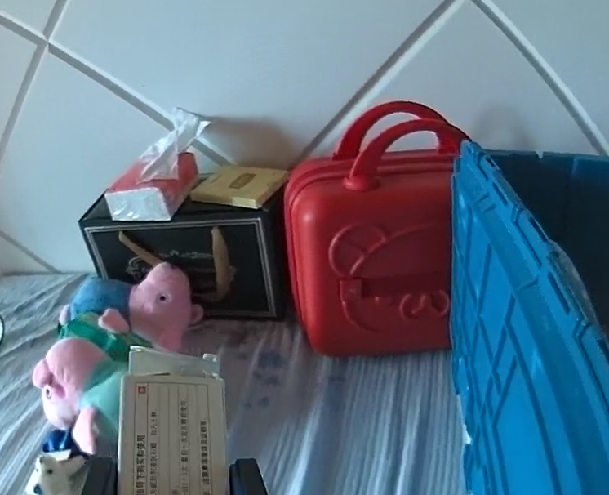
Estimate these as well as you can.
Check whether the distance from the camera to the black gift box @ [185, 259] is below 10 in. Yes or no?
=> No
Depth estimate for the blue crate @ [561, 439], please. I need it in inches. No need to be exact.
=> 8 in
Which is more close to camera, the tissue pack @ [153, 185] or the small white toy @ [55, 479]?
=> The small white toy
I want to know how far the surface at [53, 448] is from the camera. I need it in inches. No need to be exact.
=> 20 in
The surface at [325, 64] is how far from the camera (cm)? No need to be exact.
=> 64 cm
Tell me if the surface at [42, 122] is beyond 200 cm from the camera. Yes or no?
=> No
